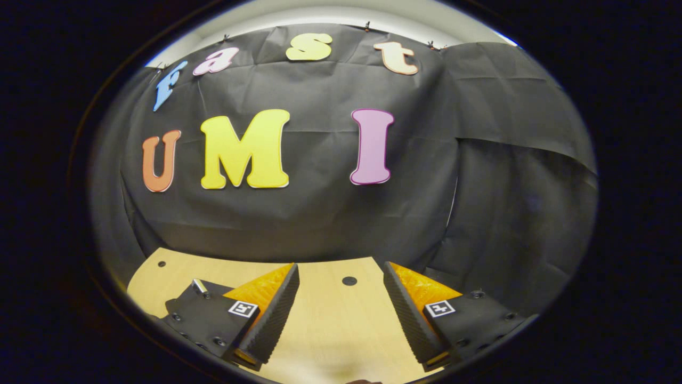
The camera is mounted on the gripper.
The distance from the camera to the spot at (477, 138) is 538 mm.
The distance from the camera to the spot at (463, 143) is 622 mm.
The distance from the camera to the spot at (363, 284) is 528 mm.
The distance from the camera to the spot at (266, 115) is 510 mm.
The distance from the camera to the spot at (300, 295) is 459 mm.
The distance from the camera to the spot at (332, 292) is 482 mm.
